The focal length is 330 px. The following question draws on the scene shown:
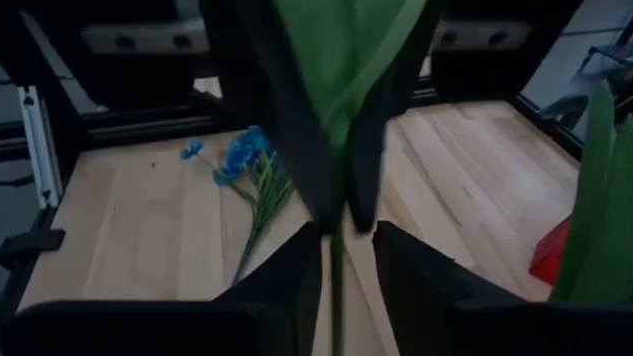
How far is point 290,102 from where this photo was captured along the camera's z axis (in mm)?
82

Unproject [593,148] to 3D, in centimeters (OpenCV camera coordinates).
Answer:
(11.2, -1.2, 13.0)

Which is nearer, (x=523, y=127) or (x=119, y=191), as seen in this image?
(x=119, y=191)

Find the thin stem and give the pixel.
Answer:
(336,277)

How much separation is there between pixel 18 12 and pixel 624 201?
539 millimetres

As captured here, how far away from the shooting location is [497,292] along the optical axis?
62mm

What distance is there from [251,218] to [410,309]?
34.0 cm

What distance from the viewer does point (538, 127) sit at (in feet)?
1.76

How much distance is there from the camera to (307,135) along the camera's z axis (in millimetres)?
80

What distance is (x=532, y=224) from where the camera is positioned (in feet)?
1.31

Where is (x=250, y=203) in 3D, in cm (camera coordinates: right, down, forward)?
(-8.3, 3.2, 41.5)

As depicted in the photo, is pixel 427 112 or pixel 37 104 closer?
pixel 37 104

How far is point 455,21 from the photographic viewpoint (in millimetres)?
120

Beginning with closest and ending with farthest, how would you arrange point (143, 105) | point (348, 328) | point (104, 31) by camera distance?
point (104, 31)
point (143, 105)
point (348, 328)

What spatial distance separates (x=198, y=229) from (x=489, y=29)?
1.161 feet

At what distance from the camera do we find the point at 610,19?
3.09 m

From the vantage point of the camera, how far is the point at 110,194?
0.42 m

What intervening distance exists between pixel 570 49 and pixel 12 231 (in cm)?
353.4
